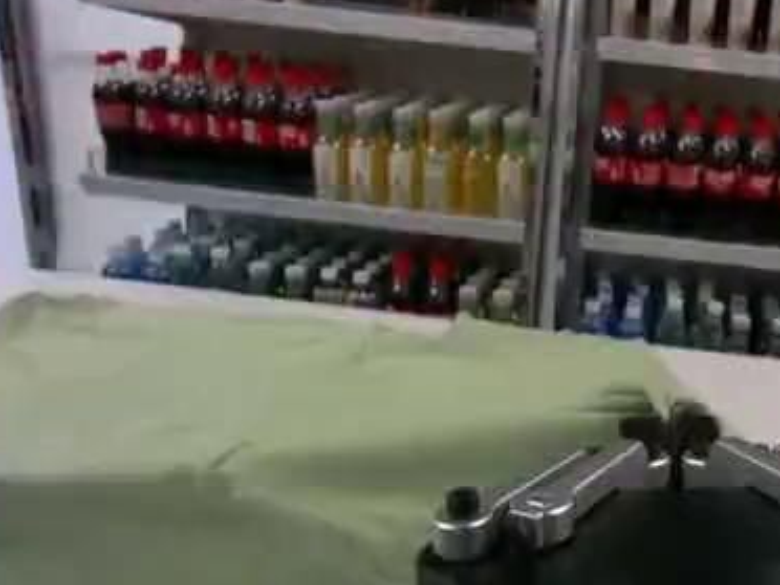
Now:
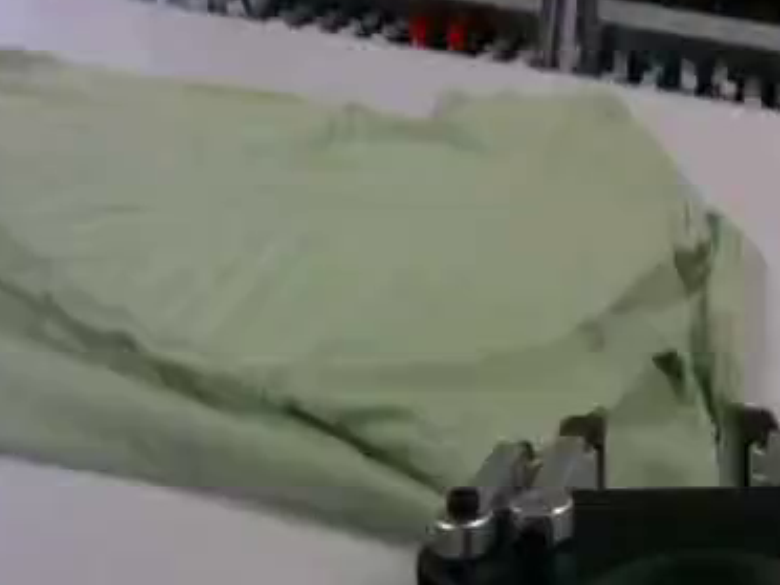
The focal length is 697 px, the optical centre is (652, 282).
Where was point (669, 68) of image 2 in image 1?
[654, 288]
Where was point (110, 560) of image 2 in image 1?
out of view
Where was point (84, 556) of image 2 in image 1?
out of view
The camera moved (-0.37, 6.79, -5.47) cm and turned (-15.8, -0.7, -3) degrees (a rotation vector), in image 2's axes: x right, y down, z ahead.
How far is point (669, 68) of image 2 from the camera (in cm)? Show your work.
In image 1: (654, 288)
Lens distortion: small
Corrected for the turn = (654, 288) rotated by (15.8, 0.7, 3) degrees = (668, 92)
Disparity in y = 92 - 68 = 24 px
Pixels from centre = 92 - 282 = -190 px
Depth = (focal length × move down - pixels from centre × move ahead) / disparity = (697 × 6.79 - (-190) × (-5.47)) / 24 = (4732.63 - 1039.3) / 24 = 3693.33 / 24 = 153.9 cm
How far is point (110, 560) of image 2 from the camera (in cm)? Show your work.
In image 1: out of view, so can't triangulate
Depth ≈ 22.3 cm
